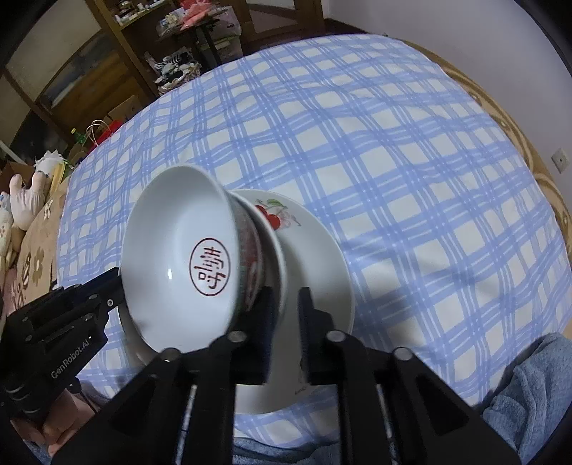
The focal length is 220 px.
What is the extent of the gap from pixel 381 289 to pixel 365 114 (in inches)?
7.84

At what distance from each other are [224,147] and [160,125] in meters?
0.183

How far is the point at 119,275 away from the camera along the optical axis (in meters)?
0.133

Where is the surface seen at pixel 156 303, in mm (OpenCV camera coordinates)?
(-98, 50, 141)

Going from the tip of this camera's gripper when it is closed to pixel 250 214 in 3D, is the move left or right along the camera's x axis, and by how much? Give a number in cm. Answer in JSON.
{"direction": "left", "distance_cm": 2.2}

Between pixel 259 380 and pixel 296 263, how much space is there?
4.41 inches

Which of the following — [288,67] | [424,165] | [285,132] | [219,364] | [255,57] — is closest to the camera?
[219,364]

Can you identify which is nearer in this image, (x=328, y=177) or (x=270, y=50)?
(x=328, y=177)

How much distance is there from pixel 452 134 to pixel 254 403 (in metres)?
0.355

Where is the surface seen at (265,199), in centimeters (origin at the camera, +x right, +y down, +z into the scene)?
(-1.6, -3.1, 18.3)

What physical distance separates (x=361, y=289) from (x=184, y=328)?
0.143 m

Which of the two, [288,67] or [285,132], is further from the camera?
[288,67]

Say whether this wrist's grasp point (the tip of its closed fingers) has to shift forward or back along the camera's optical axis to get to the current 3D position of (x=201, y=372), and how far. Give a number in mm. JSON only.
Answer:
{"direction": "back", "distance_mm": 73}

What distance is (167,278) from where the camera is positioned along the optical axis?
151 mm

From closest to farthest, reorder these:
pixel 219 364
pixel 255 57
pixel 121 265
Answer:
pixel 219 364, pixel 121 265, pixel 255 57

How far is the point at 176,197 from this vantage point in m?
0.139

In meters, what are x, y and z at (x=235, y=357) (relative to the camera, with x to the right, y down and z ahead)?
(-0.018, 0.043, 0.069)

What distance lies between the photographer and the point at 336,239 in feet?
0.617

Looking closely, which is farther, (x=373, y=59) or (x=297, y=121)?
(x=373, y=59)

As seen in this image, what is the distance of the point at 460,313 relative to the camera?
0.144 m

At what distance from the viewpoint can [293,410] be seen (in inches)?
5.99

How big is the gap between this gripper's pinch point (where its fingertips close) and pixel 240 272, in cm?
4.7

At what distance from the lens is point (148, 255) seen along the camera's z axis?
146 mm

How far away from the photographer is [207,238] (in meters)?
0.149

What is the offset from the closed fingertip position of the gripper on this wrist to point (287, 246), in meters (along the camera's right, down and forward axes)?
(0.001, -0.029, 0.049)

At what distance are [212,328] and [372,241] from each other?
0.476 ft

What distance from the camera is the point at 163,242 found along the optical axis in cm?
15.1
